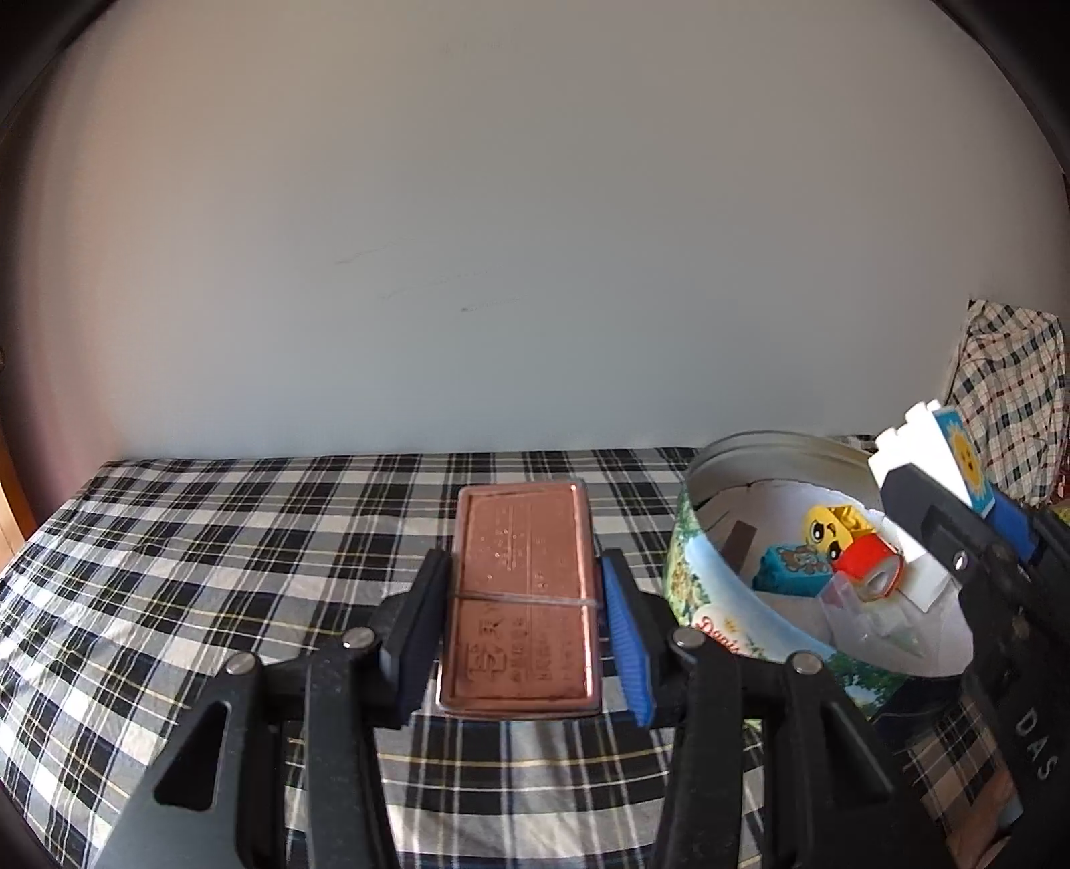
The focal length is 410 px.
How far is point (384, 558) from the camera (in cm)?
25.3
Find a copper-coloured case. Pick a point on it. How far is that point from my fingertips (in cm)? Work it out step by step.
Where the fingertips would meet: at (522, 564), depth: about 13.1 cm
Copper-coloured case: at (521, 626), depth: about 9.9 cm
Forward = object depth - fingertip depth = 9.9 - 13.1 = -3.2 cm
Right of the fingertips: about 0.0 cm
Down from the fingertips: about 0.8 cm
Distance = sqrt(forward^2 + right^2 + down^2) = sqrt((-3.2)^2 + 0.0^2 + 0.8^2) = 3.3 cm
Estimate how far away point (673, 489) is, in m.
0.339
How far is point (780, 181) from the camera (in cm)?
28.7
